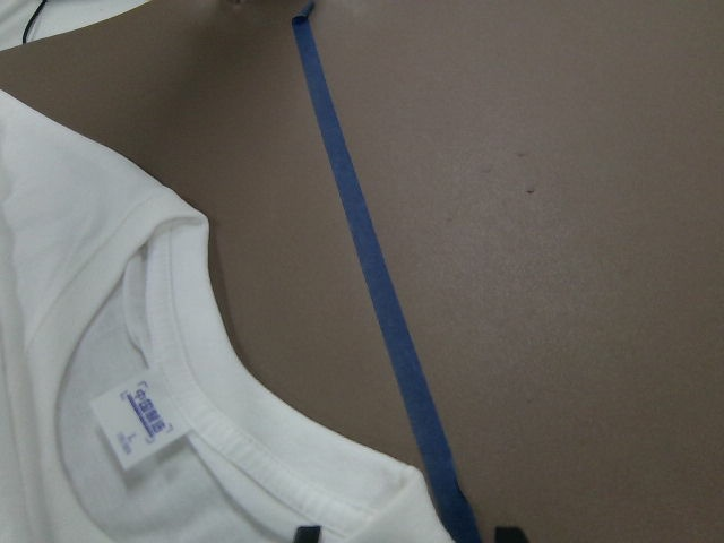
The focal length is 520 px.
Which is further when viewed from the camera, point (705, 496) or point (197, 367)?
point (197, 367)

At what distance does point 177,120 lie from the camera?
279mm

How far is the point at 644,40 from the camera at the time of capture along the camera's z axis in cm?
26.4

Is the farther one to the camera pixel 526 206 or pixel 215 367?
pixel 526 206

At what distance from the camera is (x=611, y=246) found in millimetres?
208

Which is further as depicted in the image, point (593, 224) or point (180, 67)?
point (180, 67)

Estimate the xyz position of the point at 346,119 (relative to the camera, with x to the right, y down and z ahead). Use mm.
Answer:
(-8, -76, 263)

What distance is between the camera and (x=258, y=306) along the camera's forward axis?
8.50 inches

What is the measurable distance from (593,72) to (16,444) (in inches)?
11.81

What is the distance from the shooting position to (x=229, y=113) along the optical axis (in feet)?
0.906

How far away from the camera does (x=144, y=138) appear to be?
0.904 feet

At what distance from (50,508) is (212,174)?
0.505ft

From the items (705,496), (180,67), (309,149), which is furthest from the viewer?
(180,67)

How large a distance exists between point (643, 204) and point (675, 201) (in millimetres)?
13

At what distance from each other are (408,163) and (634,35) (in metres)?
0.139

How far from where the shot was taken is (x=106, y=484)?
184 mm

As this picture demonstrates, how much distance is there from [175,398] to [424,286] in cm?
10.5

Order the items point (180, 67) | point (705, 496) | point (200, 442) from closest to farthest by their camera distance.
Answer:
point (705, 496) < point (200, 442) < point (180, 67)

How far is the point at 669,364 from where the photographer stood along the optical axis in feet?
0.596

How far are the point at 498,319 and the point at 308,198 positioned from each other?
0.333 ft

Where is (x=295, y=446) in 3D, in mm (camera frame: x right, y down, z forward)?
(-24, 62, 182)

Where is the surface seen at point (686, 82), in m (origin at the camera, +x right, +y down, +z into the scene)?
(0.153, -0.089, 0.247)

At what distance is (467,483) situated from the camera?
0.561 feet
